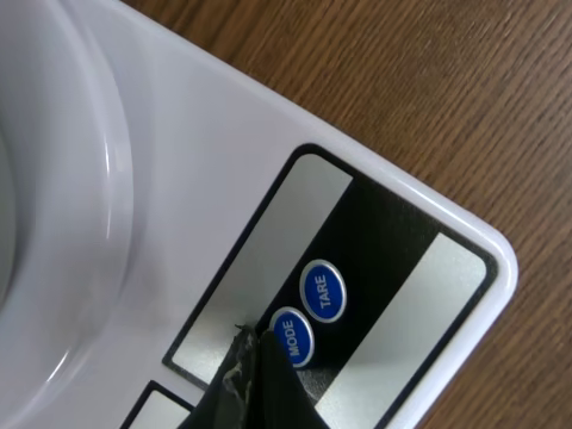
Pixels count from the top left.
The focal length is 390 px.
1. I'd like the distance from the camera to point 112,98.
90 millimeters
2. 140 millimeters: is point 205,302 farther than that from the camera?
Nope
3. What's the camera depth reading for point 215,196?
95 millimeters
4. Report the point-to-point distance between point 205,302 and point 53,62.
67 millimeters
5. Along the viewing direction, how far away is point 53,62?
86 millimeters
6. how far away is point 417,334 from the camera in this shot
94 millimeters
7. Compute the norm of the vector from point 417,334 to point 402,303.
8 millimeters
